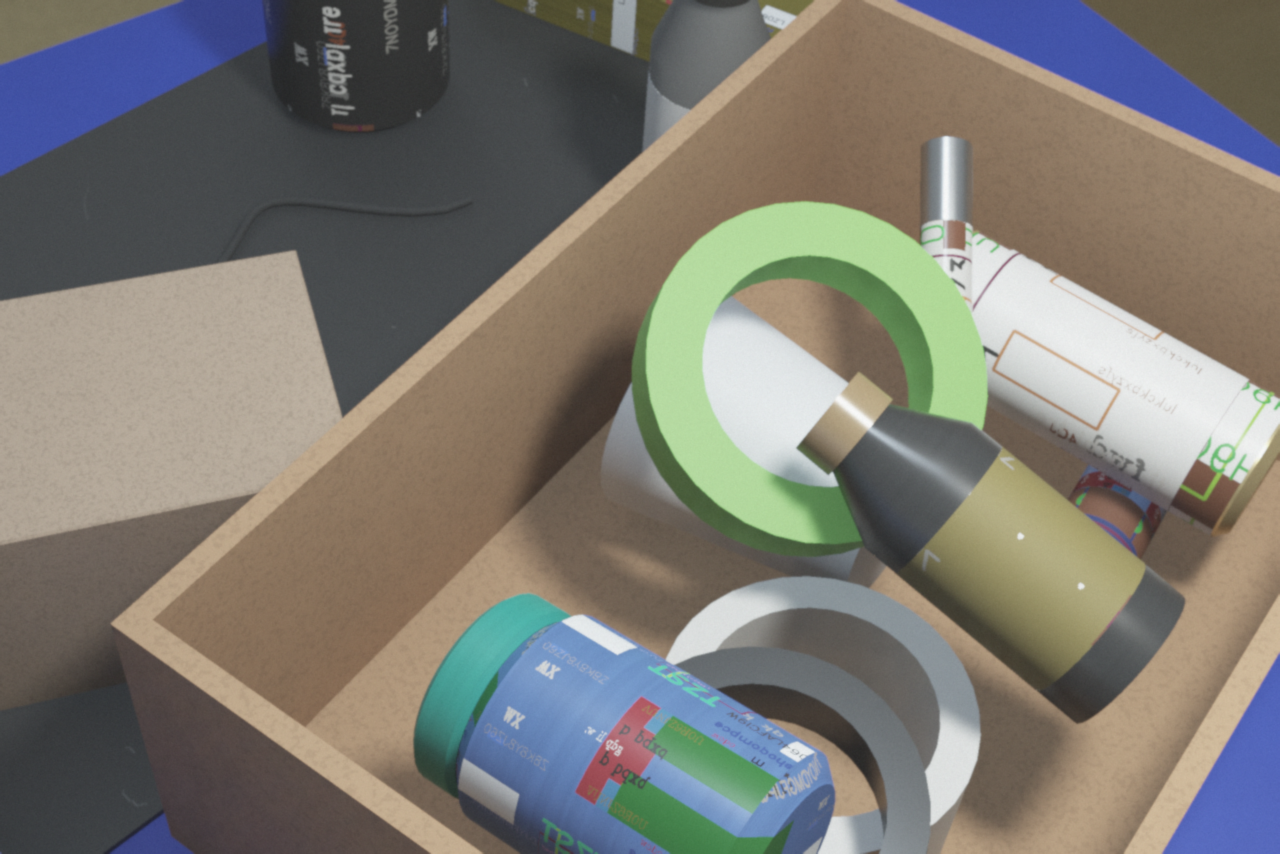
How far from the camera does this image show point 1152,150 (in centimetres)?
65.9

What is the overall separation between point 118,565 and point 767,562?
214mm

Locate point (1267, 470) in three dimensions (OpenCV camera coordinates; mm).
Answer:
(210, 15, 612)

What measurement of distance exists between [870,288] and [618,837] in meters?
0.221

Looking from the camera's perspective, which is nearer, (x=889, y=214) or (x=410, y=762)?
(x=410, y=762)

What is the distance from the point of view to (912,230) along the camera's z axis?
29.72 inches

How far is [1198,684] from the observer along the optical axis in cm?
64.3

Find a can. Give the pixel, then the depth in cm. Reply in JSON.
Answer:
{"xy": [1121, 392], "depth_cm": 62.3}

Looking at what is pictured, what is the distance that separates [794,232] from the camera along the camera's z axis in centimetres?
58.9

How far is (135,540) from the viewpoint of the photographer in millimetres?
568

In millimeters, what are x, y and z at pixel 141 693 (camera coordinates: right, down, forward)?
(-140, 75, 516)

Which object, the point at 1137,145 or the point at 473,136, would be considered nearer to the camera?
the point at 1137,145

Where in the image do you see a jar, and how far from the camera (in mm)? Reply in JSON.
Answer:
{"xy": [609, 746], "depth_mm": 465}

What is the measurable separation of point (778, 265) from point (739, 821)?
0.684 feet

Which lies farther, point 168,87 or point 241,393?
point 168,87

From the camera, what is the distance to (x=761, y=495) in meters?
0.566

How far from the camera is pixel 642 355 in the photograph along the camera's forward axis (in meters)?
0.576

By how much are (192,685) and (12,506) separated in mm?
112

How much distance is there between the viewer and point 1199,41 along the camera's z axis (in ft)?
7.297
